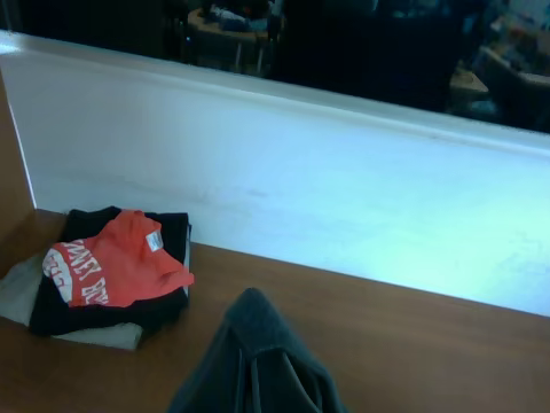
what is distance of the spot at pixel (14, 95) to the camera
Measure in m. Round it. 0.70 metres
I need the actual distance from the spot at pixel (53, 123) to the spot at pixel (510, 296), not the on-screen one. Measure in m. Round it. 1.06 metres
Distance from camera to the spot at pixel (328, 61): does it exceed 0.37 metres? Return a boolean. true
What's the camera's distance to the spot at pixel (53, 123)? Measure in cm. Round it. 73 centimetres
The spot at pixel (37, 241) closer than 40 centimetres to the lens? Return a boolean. false
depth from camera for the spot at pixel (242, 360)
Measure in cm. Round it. 7 centimetres
